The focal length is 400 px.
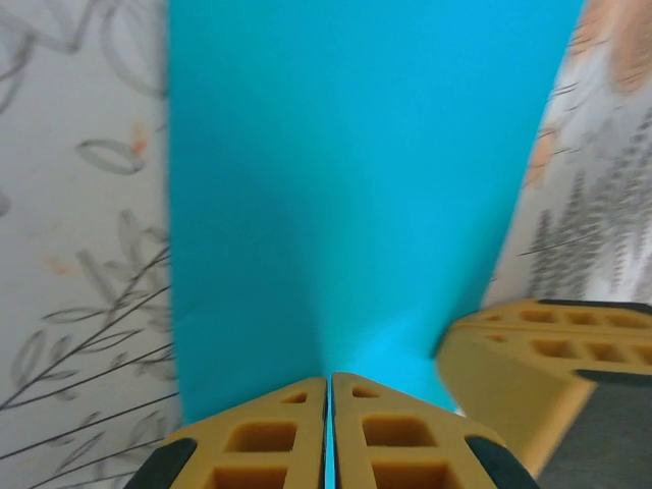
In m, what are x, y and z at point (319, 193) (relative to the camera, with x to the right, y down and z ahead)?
(0.000, -0.010, 0.075)

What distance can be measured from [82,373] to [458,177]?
87mm

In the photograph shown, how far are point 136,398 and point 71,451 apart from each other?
1.3 cm

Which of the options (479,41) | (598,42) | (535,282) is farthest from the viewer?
(535,282)

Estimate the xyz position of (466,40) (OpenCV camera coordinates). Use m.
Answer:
(0.029, -0.041, 0.080)

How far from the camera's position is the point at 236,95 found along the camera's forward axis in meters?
0.059

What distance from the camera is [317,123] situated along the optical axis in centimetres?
6.9

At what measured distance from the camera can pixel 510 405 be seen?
102 mm

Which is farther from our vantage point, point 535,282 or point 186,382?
point 535,282

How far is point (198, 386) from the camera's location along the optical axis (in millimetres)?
78

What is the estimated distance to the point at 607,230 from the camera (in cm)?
16.9

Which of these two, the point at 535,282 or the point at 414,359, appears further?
the point at 535,282

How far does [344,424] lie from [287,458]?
0.013 metres

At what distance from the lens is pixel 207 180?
6.2 cm

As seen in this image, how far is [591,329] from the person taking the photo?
0.114m

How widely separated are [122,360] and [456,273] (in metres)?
0.087

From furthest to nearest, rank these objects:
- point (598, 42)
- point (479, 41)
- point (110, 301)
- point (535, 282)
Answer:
point (535, 282) > point (598, 42) > point (479, 41) > point (110, 301)

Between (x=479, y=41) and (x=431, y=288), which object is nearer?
(x=479, y=41)

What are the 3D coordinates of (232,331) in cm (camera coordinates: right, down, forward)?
(-1.7, 1.7, 7.7)

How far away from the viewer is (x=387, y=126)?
78 mm

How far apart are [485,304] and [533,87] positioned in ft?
0.221

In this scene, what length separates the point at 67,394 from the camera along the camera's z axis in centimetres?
6.4

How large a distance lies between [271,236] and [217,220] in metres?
0.011
